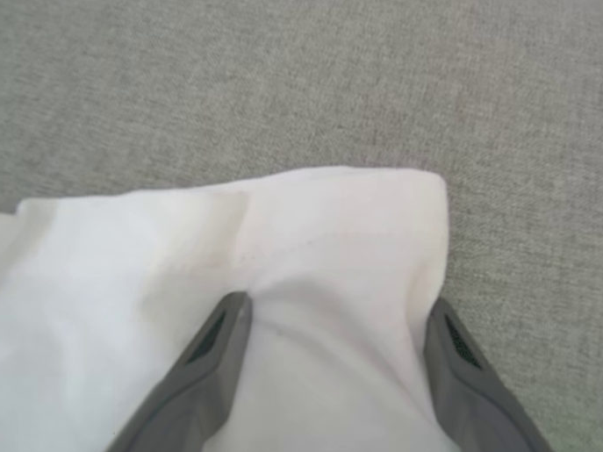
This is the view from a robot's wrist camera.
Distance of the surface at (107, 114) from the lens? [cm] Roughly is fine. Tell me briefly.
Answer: Maybe 13 centimetres.
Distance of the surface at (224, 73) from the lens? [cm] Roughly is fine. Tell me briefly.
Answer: Maybe 14 centimetres.
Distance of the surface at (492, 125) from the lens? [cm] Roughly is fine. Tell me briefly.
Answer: Maybe 12 centimetres.
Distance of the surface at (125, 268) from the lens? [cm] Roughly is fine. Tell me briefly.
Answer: Maybe 11 centimetres.
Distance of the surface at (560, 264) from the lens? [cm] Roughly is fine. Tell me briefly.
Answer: Maybe 11 centimetres.
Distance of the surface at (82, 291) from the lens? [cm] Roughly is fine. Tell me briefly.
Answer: Maybe 11 centimetres.
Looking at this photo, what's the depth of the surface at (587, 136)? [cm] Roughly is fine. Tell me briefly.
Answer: 12 centimetres.
